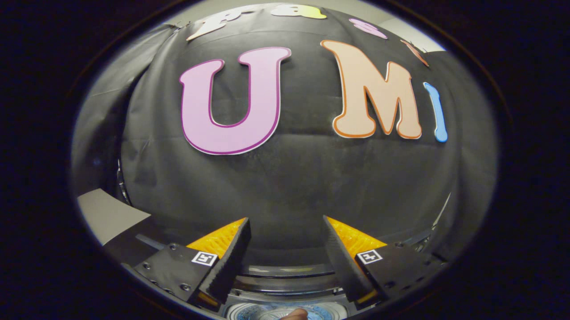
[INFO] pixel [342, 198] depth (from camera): 12 in
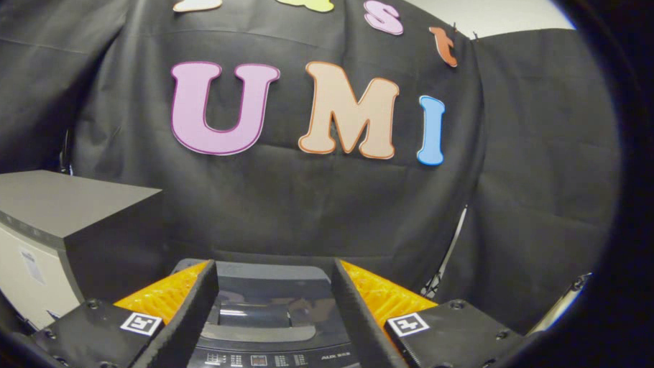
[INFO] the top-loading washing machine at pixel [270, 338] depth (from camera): 12 in
